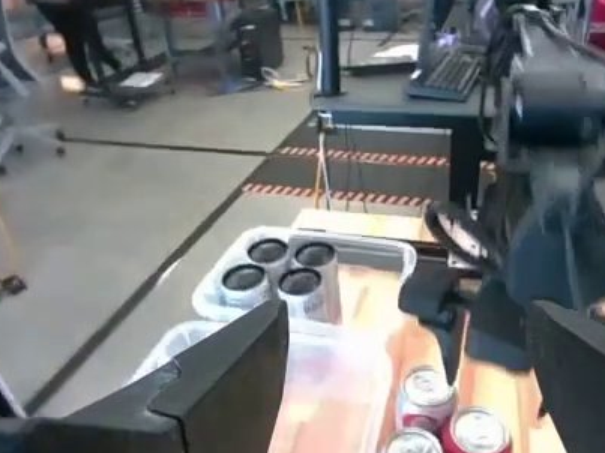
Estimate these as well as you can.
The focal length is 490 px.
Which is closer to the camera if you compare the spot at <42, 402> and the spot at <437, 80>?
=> The spot at <437, 80> sits closer.
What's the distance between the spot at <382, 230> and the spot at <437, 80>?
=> I get 0.474 m.
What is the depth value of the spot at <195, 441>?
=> Somewhere near 0.062 m.
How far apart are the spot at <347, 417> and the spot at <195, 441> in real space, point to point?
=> Approximately 0.590 m.
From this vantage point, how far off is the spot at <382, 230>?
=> It's roughly 0.948 m from the lens.
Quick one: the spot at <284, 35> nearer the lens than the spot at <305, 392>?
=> No
